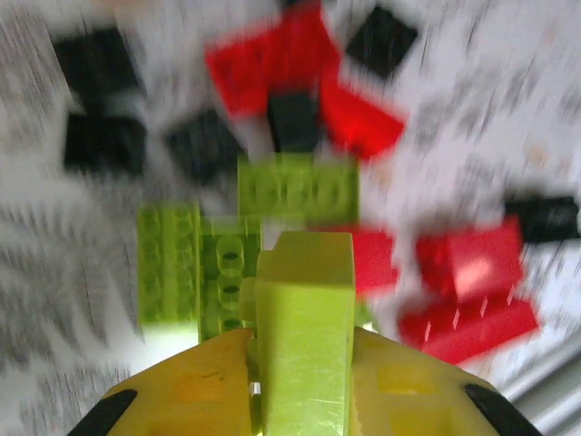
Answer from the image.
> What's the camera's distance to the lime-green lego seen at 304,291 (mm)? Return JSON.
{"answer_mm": 65}
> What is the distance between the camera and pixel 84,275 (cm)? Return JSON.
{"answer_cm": 18.4}
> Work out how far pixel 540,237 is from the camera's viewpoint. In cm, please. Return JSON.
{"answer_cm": 19.6}
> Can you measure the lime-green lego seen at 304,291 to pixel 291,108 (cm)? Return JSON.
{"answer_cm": 12.1}
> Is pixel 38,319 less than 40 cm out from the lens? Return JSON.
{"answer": true}
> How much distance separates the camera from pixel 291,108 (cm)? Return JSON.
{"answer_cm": 16.7}
